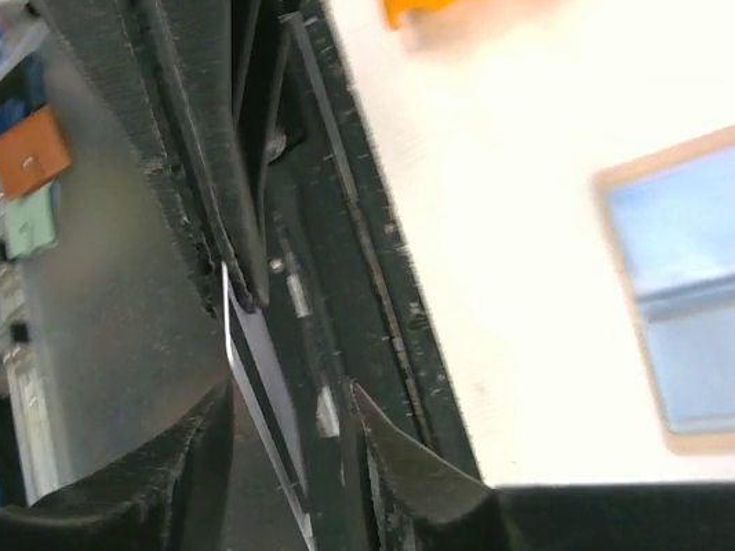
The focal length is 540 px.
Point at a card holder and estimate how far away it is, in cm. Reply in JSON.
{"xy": [31, 153], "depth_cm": 65.6}
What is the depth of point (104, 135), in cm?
60.6
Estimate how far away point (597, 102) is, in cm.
30.3
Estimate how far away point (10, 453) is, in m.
0.896
